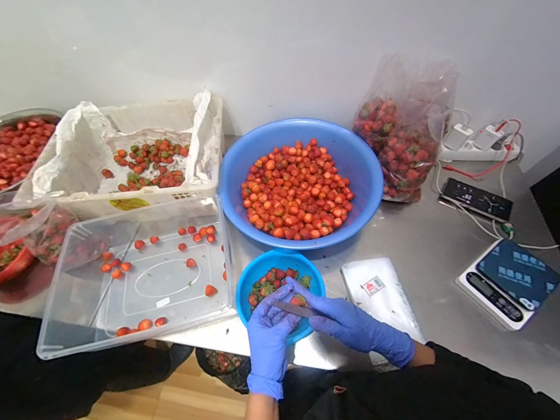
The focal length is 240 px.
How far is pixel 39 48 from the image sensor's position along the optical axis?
2.637 feet

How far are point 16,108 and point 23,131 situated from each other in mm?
563

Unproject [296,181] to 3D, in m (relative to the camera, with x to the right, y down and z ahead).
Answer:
(0.047, -0.082, 0.687)

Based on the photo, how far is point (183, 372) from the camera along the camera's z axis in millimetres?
1109

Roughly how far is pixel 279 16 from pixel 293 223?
1.996 ft

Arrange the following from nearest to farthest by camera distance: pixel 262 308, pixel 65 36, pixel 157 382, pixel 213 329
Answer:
pixel 262 308 < pixel 213 329 < pixel 65 36 < pixel 157 382

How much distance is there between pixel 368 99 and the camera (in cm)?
68.6

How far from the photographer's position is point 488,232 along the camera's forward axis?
2.044ft

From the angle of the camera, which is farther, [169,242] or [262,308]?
[169,242]

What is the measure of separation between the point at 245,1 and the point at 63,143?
65.1cm

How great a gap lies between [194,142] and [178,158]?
0.190 metres

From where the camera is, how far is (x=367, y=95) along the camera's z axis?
681 millimetres

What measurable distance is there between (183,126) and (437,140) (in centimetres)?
72.5

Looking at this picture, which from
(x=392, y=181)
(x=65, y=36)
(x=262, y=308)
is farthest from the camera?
(x=65, y=36)

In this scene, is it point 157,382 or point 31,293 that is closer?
point 31,293

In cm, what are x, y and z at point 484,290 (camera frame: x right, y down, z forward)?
(46.6, 18.3, 53.8)

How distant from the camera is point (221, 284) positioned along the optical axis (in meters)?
0.594

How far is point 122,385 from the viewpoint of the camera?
1.090 m

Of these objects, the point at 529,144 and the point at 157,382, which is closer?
the point at 529,144

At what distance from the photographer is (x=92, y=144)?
0.770 m

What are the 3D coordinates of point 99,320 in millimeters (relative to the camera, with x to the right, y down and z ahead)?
(-431, 263, 563)

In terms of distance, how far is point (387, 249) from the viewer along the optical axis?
0.621 meters

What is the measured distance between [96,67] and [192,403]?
56.70 inches
